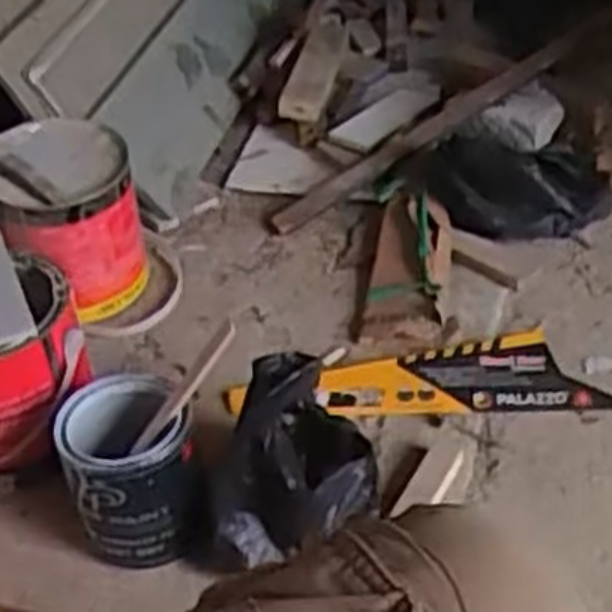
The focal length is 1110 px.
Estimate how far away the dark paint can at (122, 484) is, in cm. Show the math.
Edge pixels: (123, 372), (123, 567)
Real span ≈ 16.1 cm
Span in the image = 567 − 372 = 195 px
Distance from the camera = focal length × real span / span in the image = 1110 × 16.1 / 195 = 91.6 cm
